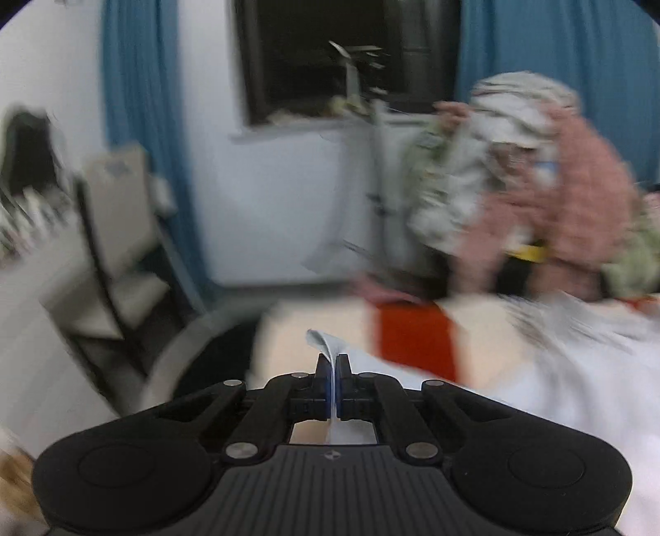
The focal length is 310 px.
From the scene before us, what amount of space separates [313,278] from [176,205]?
809 millimetres

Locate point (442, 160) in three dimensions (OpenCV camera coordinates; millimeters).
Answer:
(385, -430, 939)

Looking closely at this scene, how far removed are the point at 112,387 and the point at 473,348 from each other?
148.3 centimetres

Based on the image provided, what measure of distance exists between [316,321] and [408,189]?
3.373ft

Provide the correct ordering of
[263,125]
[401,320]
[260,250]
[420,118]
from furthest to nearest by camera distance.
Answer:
1. [260,250]
2. [263,125]
3. [420,118]
4. [401,320]

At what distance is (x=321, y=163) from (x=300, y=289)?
662 mm

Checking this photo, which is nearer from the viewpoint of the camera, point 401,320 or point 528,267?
point 401,320

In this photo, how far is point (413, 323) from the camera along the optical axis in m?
0.286

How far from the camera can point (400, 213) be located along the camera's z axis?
1.224 meters

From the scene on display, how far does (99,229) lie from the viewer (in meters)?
0.678

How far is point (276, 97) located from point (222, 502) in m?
1.561

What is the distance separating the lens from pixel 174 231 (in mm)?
1378

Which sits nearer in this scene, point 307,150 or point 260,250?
point 307,150

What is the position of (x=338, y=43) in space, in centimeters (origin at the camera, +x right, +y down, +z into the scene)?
(3.5, -113.5, 109.7)

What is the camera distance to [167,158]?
1242mm

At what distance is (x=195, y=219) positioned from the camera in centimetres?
148.8

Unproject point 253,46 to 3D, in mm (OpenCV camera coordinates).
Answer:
(-371, -1152, 1102)

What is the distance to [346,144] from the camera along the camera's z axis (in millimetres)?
1167

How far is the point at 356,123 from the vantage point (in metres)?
1.074

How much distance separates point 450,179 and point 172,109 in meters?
1.284

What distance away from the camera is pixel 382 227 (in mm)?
1218

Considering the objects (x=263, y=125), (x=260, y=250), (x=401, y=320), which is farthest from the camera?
(x=260, y=250)

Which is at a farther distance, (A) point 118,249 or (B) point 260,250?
(B) point 260,250
